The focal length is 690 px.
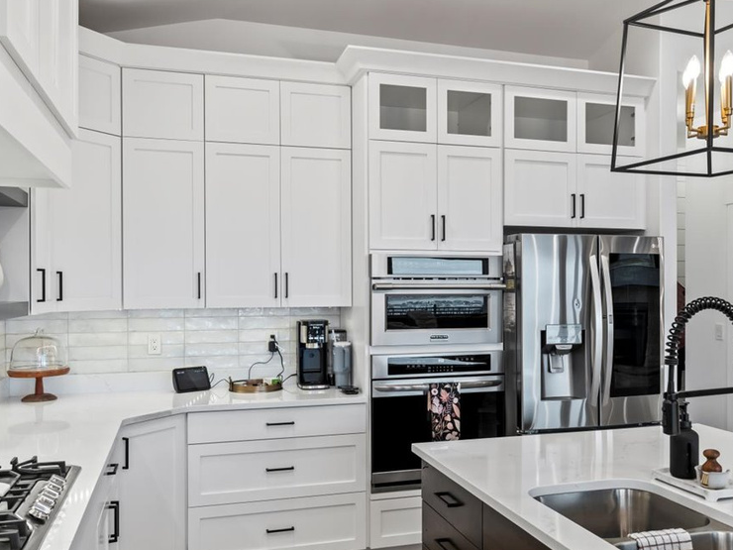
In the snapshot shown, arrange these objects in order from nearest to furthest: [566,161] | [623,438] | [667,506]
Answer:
[667,506] < [623,438] < [566,161]

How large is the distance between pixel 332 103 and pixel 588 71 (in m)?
1.46

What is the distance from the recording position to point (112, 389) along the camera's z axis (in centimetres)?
376

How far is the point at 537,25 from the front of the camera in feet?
13.7

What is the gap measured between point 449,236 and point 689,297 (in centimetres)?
255

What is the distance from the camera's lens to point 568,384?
365 cm

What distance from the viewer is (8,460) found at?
7.25 feet

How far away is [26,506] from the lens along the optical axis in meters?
1.65

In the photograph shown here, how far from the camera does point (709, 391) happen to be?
65.2 inches

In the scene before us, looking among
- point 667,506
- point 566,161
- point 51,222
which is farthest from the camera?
point 566,161

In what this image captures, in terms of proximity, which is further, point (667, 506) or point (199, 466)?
point (199, 466)

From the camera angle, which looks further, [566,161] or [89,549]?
[566,161]

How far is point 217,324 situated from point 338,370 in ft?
2.45

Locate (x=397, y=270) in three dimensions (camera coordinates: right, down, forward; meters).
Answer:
(0.17, -0.03, 3.64)

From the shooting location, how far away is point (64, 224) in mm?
3370

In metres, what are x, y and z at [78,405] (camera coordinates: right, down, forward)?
(-1.34, 0.61, 3.32)

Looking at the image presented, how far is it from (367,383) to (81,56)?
2090 millimetres

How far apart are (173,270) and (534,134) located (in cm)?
210

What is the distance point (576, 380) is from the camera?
3653 mm

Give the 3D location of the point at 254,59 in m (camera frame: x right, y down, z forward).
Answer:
(-0.59, -1.13, 3.71)

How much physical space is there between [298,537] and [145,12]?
9.32 ft

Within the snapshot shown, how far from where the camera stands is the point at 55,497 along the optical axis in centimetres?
173

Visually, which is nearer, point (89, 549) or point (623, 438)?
point (89, 549)
